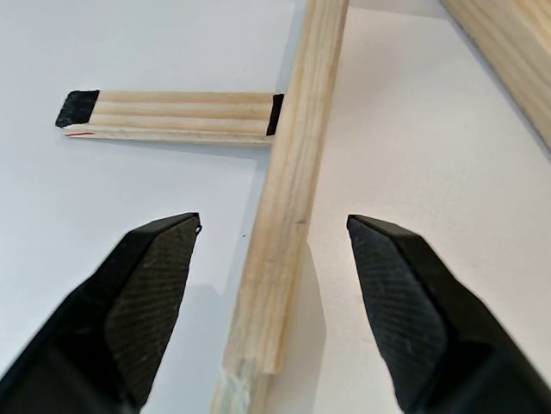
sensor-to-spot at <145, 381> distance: 63 mm.
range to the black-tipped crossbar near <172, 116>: 143 mm.
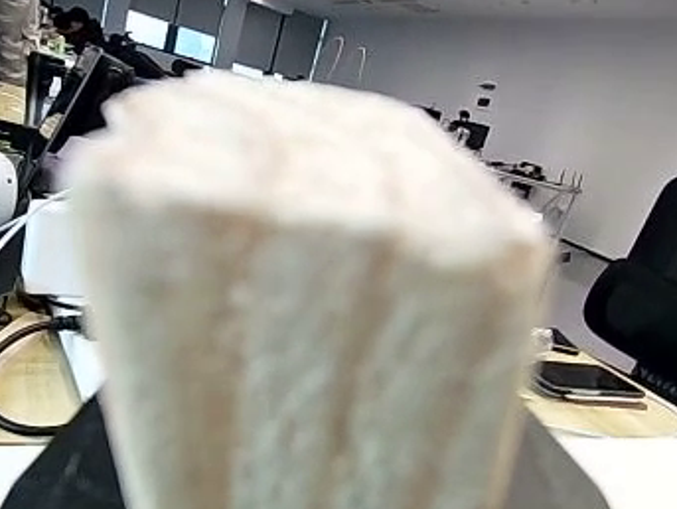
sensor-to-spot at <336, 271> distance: 45 mm.
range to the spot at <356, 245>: 45 mm.
